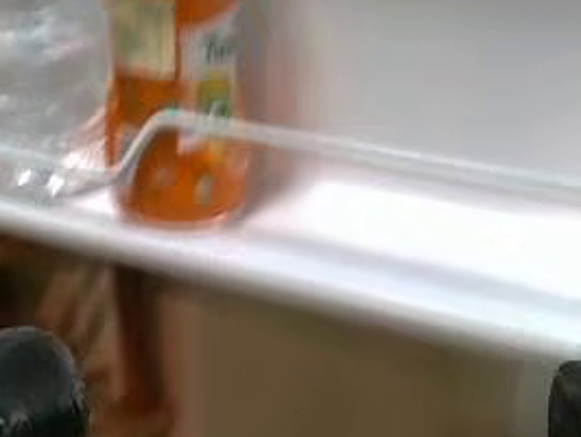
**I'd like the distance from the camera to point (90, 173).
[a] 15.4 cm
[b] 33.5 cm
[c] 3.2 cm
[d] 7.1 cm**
[b] 33.5 cm

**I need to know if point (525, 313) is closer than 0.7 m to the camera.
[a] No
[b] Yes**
[b] Yes

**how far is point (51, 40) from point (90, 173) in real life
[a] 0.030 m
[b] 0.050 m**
[b] 0.050 m

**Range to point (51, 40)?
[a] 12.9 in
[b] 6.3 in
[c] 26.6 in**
[a] 12.9 in

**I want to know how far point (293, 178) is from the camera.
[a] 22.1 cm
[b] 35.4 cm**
[b] 35.4 cm

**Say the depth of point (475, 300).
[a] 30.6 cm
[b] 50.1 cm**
[a] 30.6 cm

